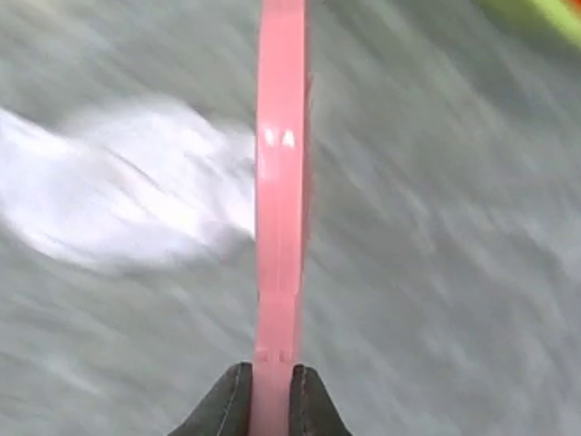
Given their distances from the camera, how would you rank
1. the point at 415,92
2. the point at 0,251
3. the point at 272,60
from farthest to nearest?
the point at 415,92 > the point at 0,251 > the point at 272,60

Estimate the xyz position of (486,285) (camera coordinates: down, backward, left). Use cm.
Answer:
(3.5, -35.6, -10.1)

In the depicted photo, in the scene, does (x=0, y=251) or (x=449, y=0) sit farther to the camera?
(x=449, y=0)

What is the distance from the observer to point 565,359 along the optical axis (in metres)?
0.371

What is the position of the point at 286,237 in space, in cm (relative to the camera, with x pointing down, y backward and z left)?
(0.4, -14.3, 0.1)

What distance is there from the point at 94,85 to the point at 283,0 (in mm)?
172

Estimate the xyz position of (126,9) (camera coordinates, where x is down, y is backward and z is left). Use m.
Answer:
(-0.088, -0.305, 0.070)

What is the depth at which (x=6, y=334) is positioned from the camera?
301 mm

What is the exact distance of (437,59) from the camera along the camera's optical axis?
340 millimetres

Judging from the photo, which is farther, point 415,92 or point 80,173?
point 415,92

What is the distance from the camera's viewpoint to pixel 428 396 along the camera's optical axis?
0.353 meters

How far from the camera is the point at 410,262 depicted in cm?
34.5

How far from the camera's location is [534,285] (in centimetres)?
36.3

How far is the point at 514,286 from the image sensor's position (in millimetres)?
360

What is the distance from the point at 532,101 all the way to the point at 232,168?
156 millimetres

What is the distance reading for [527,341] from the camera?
14.34 inches

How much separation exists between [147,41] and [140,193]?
65 mm

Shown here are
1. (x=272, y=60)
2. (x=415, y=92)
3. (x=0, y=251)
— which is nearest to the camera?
(x=272, y=60)

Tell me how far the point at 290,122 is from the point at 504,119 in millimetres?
237

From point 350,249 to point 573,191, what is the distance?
125mm

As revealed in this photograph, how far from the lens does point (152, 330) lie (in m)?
0.316

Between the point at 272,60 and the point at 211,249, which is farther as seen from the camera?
the point at 211,249

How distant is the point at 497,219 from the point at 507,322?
2.16 inches
